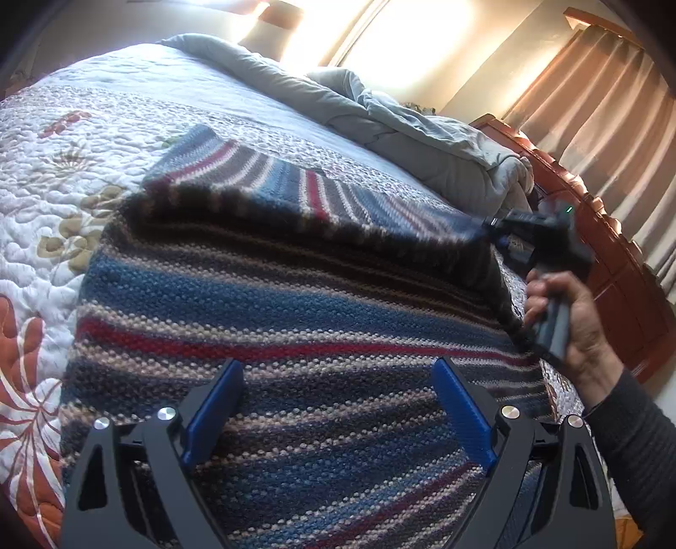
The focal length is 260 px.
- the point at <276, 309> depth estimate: 150 mm.
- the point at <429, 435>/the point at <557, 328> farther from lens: The point at <557, 328>.
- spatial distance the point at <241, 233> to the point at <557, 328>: 307 mm.
